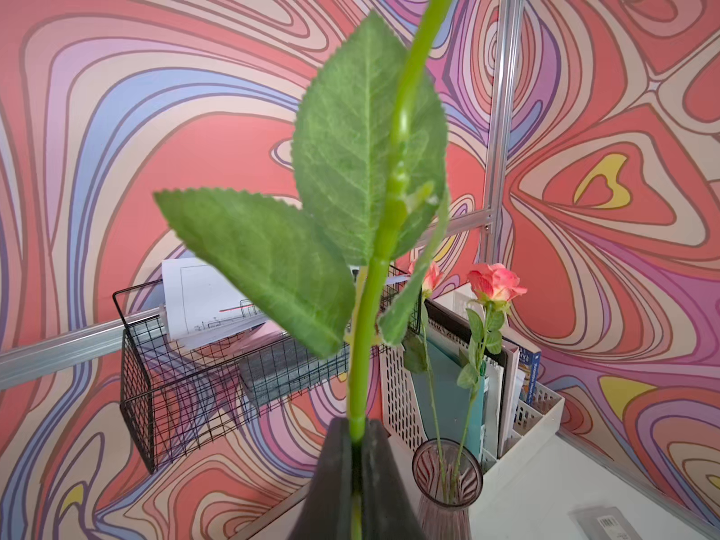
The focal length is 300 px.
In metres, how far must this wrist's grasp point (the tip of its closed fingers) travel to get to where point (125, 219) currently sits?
0.418

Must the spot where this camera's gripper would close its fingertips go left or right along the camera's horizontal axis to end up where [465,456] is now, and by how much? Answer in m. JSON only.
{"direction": "right", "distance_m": 0.160}

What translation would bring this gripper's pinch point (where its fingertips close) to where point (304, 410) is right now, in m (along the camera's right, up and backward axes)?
(-0.116, -0.226, -0.540)

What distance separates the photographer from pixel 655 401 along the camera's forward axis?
1.965 feet

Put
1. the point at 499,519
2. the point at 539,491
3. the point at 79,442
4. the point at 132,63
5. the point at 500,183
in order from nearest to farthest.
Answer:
the point at 132,63, the point at 79,442, the point at 499,519, the point at 539,491, the point at 500,183

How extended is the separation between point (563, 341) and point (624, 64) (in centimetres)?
52.9

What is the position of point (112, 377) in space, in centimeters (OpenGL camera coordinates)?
(-34.4, -13.9, -41.4)

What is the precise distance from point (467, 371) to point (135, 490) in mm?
541

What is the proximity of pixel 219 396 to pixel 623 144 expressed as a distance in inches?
32.38

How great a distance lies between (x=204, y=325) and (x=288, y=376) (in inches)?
5.52

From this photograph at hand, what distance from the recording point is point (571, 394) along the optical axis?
2.420 ft

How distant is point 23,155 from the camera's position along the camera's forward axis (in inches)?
12.11

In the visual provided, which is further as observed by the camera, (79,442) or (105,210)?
(79,442)

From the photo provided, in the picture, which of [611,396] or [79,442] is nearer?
[79,442]

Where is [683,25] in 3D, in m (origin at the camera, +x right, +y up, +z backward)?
(0.478, 0.339, -0.450)

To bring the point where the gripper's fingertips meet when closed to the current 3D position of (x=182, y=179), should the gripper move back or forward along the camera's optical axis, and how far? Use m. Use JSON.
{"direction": "forward", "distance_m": 0.303}

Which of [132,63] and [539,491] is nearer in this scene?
[132,63]

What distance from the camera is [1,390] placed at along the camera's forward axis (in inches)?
13.74

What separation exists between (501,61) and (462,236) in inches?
14.60

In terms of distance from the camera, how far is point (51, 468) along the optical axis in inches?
15.69

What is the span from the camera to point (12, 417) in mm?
362

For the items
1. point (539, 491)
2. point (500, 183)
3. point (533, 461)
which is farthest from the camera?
point (500, 183)

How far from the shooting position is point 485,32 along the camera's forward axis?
63.8 cm

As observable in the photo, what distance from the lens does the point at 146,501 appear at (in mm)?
486

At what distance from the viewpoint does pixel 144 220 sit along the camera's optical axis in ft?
1.262

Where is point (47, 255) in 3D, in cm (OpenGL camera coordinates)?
(-35.8, 1.6, -33.7)

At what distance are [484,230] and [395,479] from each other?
2.696 feet
